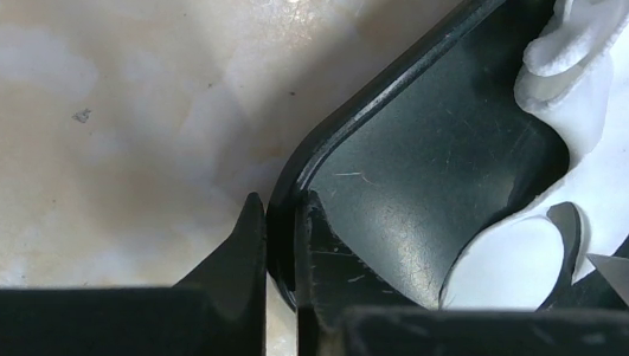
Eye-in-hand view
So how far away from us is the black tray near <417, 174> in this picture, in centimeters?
about 17.7 centimeters
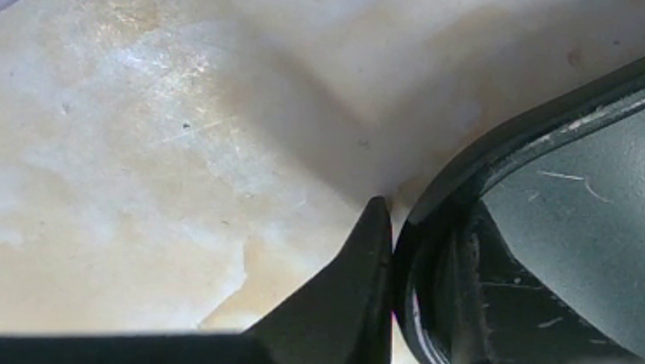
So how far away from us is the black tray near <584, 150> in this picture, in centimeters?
about 14.4 centimeters
